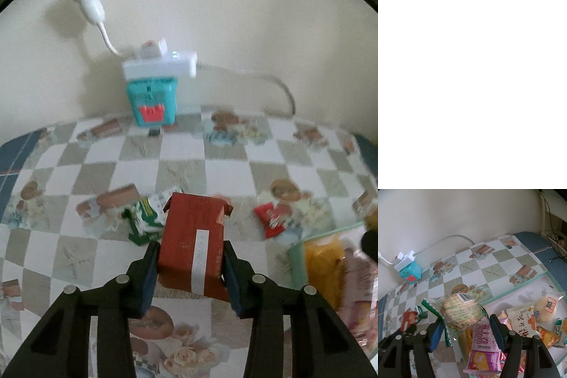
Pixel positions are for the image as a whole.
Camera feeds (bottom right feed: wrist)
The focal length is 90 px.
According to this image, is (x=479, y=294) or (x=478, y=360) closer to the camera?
(x=478, y=360)

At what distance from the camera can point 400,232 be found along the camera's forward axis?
221mm

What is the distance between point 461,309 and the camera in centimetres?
9.5

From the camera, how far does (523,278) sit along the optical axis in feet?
0.741

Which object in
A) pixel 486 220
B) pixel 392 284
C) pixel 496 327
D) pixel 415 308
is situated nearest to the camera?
pixel 496 327

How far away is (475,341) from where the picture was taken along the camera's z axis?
113 mm

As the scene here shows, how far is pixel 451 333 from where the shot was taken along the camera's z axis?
0.282 ft

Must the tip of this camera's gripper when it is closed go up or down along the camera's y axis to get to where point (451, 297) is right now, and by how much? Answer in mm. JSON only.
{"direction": "up", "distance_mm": 31}

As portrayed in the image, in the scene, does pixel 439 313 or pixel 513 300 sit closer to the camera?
pixel 439 313

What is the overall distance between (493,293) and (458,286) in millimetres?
105

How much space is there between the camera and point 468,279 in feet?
0.891

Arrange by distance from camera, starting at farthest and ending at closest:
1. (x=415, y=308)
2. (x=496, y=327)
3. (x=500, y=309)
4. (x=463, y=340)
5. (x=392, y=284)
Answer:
(x=392, y=284) > (x=415, y=308) > (x=500, y=309) > (x=463, y=340) > (x=496, y=327)

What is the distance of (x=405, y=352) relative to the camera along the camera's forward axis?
40 mm

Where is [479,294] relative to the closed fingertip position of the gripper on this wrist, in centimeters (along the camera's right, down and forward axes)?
(2.6, -1.8, 10.9)

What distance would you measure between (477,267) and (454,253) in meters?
0.143

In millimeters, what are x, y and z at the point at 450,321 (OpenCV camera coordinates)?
(-23, 39, 85)

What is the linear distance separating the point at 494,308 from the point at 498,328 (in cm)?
12.7

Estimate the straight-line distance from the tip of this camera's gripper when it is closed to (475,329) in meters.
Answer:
0.027

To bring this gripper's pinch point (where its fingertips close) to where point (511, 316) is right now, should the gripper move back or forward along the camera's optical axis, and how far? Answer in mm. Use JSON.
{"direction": "forward", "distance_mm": 41}

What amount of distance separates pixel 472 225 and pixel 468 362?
0.417 meters

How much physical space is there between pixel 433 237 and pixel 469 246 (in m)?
0.161

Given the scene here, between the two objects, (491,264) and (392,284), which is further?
(392,284)

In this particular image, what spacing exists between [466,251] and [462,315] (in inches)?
12.08

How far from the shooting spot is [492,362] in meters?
0.089

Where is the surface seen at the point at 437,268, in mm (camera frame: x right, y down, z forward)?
(-143, -63, 347)

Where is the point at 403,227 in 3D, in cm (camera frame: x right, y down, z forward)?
(-25.6, -22.6, 21.1)

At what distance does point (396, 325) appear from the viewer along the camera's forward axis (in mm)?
238
